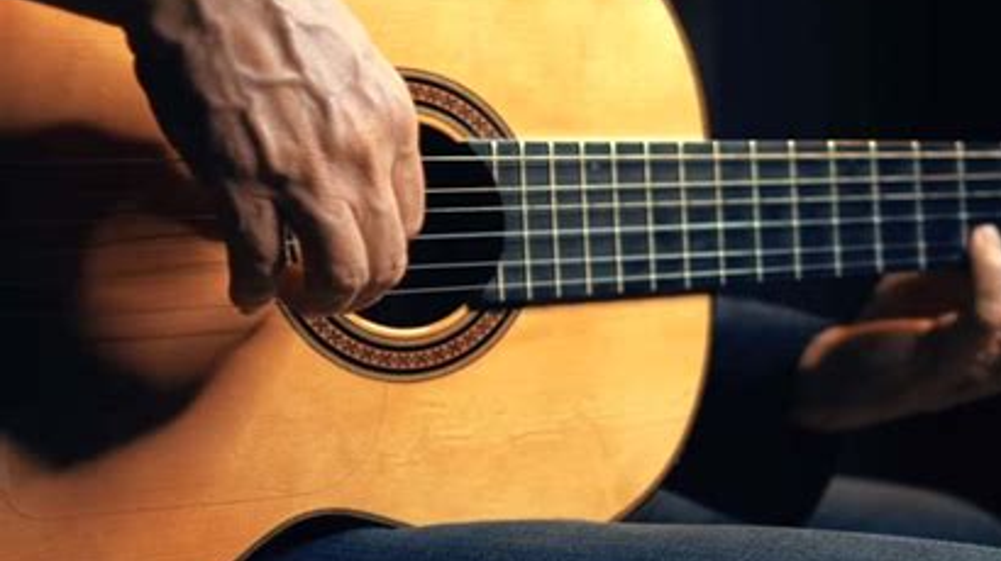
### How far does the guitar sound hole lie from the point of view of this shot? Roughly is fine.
97 centimetres

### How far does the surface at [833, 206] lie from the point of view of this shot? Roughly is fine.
111 centimetres

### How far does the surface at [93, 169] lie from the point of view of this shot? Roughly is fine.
86 centimetres

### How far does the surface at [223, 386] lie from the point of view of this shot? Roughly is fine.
89 centimetres

